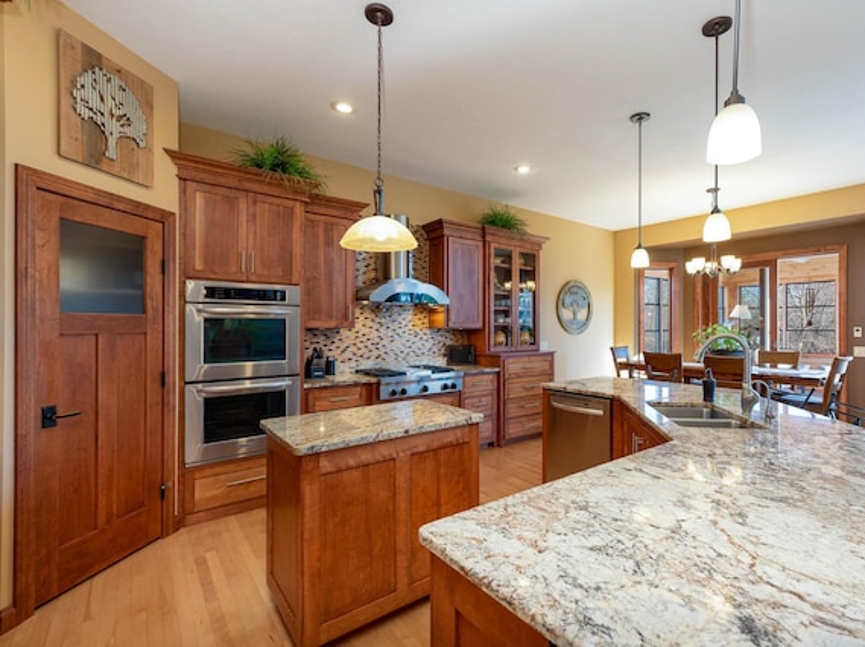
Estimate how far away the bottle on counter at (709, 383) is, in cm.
251.6
